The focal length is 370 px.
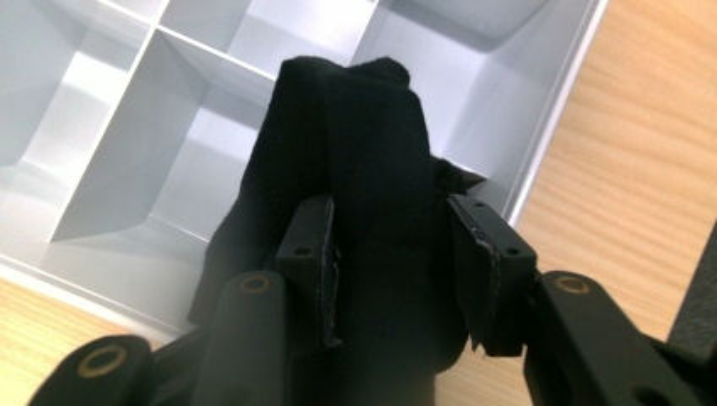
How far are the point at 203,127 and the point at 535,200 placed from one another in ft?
0.539

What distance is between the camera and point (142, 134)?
0.136 m

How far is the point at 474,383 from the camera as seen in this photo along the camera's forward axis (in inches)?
7.06

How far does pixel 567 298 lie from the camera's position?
0.201 ft

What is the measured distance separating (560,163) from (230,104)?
16.4cm

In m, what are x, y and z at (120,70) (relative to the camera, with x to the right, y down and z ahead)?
(-0.110, -0.061, 0.169)

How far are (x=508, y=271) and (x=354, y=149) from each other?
0.148ft

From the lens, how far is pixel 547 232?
0.183 m

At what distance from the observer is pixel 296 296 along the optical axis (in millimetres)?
71

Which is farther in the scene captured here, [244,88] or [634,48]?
[634,48]

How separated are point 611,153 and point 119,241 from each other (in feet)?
0.745

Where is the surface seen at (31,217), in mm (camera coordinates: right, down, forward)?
(-111, 5, 124)

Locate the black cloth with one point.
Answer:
[355,109]

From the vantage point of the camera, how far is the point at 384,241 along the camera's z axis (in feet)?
0.299

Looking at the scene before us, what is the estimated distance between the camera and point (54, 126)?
16.7 cm

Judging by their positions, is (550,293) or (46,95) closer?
(550,293)

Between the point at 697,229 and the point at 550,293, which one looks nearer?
the point at 550,293

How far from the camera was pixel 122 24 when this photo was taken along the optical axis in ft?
0.436
